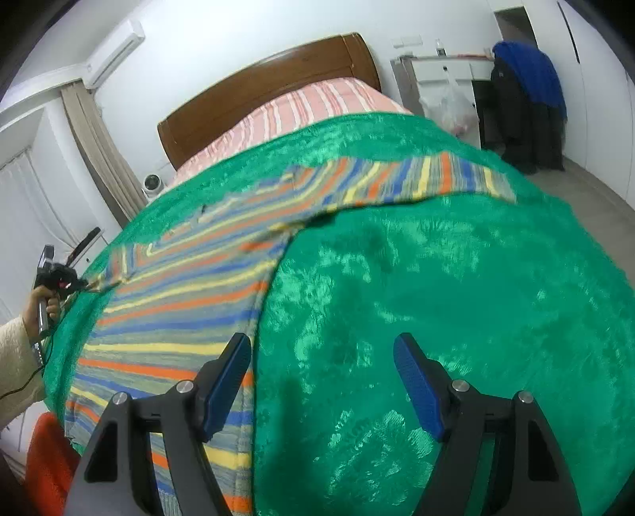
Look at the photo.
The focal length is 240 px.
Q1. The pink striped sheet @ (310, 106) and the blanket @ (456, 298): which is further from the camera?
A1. the pink striped sheet

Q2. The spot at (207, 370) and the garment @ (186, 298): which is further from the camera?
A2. the garment @ (186, 298)

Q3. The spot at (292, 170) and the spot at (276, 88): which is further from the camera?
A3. the spot at (276, 88)

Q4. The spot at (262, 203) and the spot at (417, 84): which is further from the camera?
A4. the spot at (417, 84)

